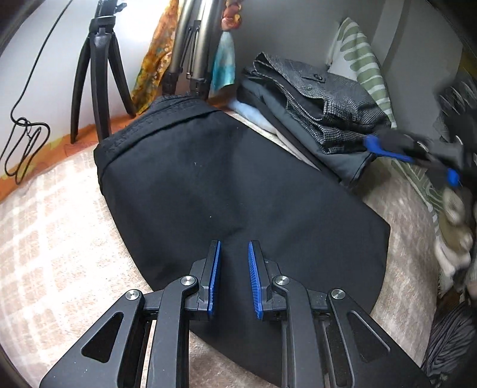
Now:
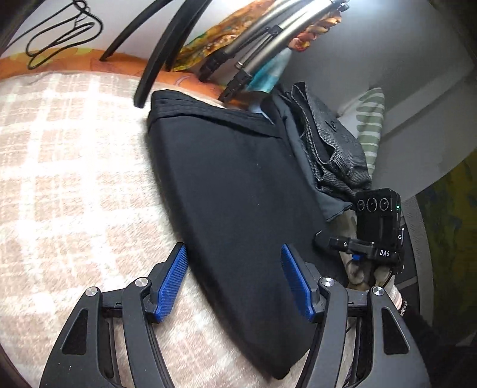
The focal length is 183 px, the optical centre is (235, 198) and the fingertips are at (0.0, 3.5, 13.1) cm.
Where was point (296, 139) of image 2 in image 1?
[282, 113]
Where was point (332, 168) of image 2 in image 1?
[330, 121]
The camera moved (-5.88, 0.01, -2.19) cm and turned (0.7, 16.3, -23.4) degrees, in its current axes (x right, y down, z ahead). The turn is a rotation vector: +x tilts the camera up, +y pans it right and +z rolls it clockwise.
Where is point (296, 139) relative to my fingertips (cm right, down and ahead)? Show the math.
In image 1: (282, 113)
Lens distortion: large, but it mostly cancels out here
Corrected for the turn = (282, 113) rotated by (-0.7, -16.3, 23.4) degrees = (258, 134)
Shift in x = 258 - 296 = -38 px
Pixels from centre = 258 - 235 = 23 px
Depth = (focal length * move right - pixels from centre * move ahead) / shift = (183 * (-5.88) - 23 * (-2.19)) / (-38) = (-1076.04 - (-50.37)) / (-38) = -1025.67 / (-38) = 27.0 cm
Right of the camera ≈ 9.7 cm
Down from the camera ≈ -9.4 cm
Offset = (right, down, depth) - fingertips = (9.7, -9.4, 27.0) - (0.0, 3.5, 13.1) = (9.7, -12.9, 13.9) cm
Would the fingertips close on that exact spot? no
